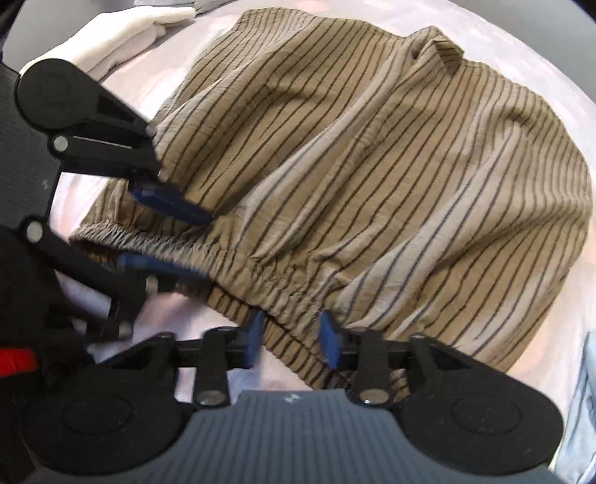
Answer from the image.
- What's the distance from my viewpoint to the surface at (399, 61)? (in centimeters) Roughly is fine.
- 20 centimeters
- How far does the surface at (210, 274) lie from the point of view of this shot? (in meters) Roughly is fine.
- 0.15 meters
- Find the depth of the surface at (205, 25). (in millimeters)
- 272 millimeters
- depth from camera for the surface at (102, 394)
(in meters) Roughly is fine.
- 0.05 meters
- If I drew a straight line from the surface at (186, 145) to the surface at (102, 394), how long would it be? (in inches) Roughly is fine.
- 6 inches
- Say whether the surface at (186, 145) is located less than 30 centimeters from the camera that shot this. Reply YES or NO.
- YES
